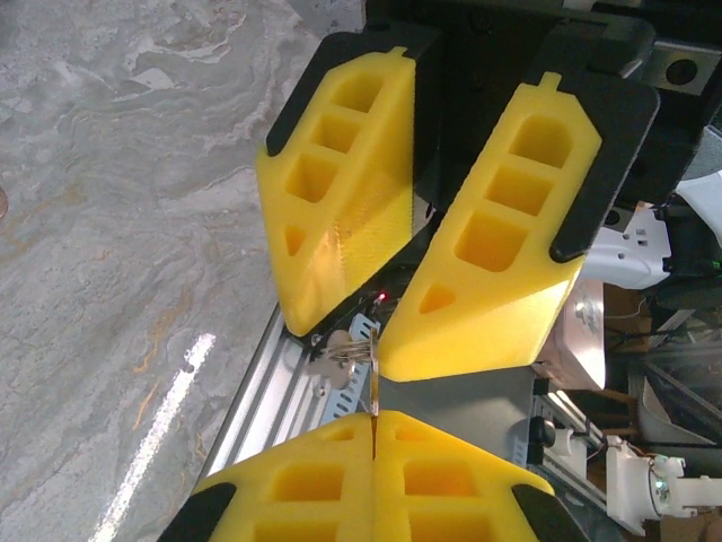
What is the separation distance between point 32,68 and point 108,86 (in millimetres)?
50

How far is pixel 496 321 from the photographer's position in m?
0.079

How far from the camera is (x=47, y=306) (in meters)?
0.297

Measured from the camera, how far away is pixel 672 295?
1.169 ft

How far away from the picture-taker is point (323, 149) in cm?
9.7

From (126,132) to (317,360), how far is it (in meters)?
0.264

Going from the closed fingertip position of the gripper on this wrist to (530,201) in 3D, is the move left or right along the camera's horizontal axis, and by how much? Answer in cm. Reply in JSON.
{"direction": "right", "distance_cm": 3.2}

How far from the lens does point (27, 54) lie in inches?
12.58

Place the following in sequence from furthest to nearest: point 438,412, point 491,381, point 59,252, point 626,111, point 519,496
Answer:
point 491,381 → point 438,412 → point 59,252 → point 626,111 → point 519,496

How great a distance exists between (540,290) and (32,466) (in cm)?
33.2

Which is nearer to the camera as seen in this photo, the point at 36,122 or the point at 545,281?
the point at 545,281

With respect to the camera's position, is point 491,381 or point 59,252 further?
point 491,381

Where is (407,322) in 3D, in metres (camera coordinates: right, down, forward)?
(0.009, 0.009, 0.081)

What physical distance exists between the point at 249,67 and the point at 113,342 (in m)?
0.307

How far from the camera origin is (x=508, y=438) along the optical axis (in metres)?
0.644

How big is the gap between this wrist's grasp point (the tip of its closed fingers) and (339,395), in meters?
0.381

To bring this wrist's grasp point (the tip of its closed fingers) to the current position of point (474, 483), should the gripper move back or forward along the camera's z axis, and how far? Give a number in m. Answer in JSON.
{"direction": "back", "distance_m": 0.027}

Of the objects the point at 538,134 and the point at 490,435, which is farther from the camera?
the point at 490,435

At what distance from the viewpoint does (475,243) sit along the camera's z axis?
0.285 ft

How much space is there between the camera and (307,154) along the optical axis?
0.097 meters

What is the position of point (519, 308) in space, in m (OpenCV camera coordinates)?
(0.028, 0.007, 0.078)

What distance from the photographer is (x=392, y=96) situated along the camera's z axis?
0.320ft

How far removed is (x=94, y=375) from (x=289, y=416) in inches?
6.79

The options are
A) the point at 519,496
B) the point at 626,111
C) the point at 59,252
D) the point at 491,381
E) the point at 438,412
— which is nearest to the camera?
the point at 519,496

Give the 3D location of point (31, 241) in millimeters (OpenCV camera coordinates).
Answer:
(-223, -20, 298)

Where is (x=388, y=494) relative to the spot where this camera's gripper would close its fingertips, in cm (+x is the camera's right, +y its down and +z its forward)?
(0.2, -0.4, -3.2)

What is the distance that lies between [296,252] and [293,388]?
35.4 cm
